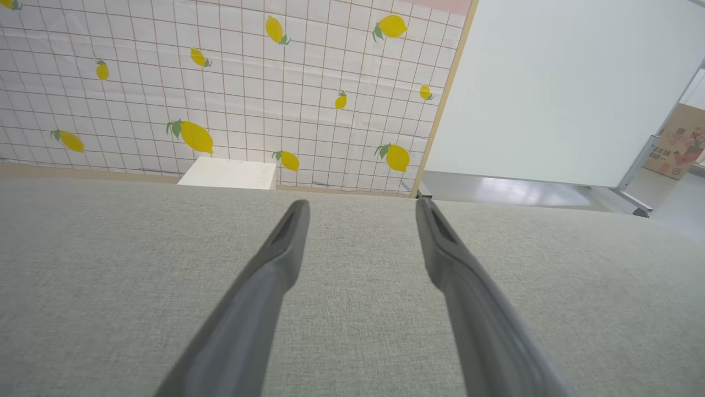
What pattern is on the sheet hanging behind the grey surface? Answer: It has a grid of thin dark lines on white with yellow lemons and green leaves scattered over it.
Distance of pixel (571, 221) from the lens? Answer: Approx. 377 millimetres
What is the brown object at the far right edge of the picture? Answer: A cardboard box
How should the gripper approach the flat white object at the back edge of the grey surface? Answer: Approach it slowly from above with the fingers open, taking care not to push it into the backdrop behind it.
i need the depth for the point at pixel (228, 173) Answer: Approx. 727 millimetres
